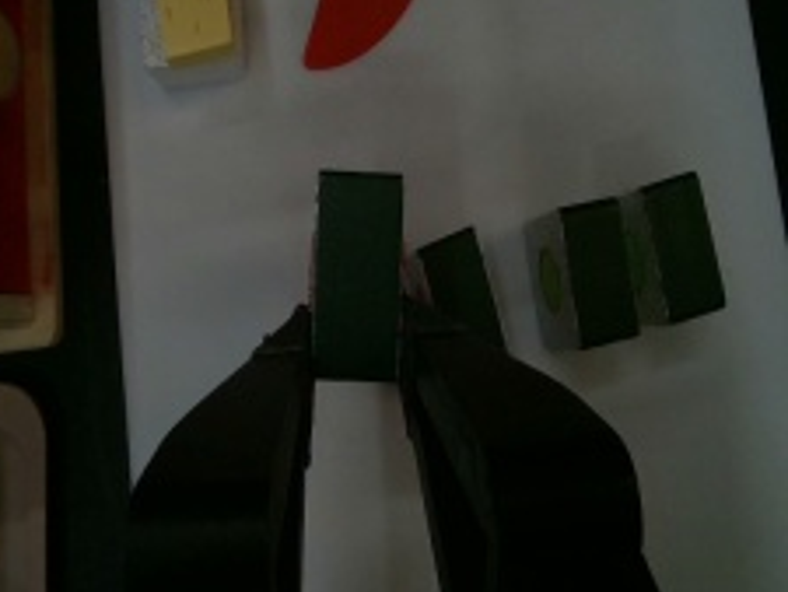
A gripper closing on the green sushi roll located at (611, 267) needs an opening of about 4cm.
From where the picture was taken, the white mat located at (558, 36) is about 22cm away.
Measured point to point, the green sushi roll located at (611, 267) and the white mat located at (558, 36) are 8cm apart.
